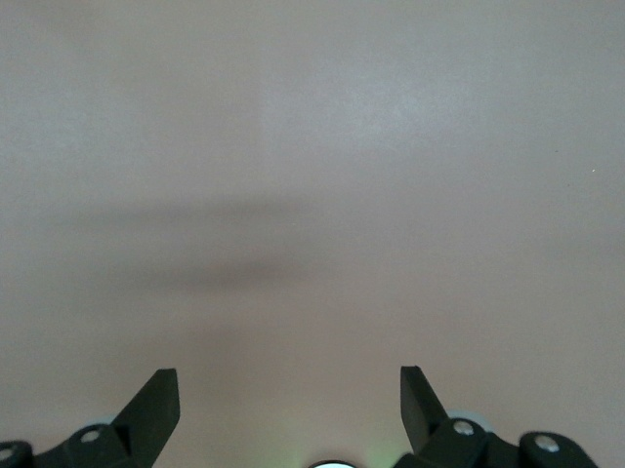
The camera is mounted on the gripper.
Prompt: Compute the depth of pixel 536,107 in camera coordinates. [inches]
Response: About 22 in.

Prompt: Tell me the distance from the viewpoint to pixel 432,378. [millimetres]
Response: About 656 mm.

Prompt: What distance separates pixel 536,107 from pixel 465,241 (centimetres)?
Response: About 22 cm.

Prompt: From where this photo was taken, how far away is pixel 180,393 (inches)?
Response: About 26 in.

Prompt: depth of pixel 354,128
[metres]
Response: About 0.56 m.

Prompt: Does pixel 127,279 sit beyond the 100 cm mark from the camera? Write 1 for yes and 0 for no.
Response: 0

